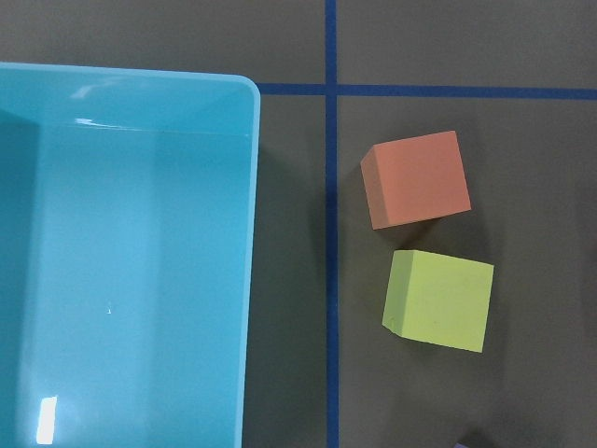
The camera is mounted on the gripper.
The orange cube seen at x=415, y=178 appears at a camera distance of 32 cm.
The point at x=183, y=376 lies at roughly 36 cm from the camera.
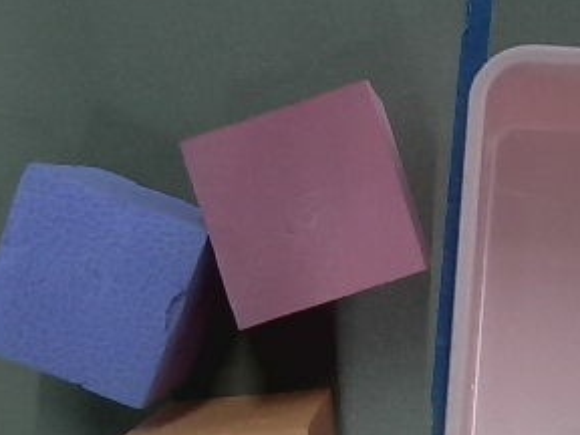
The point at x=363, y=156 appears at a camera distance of 28 cm.
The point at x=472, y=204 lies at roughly 24 cm from the camera.
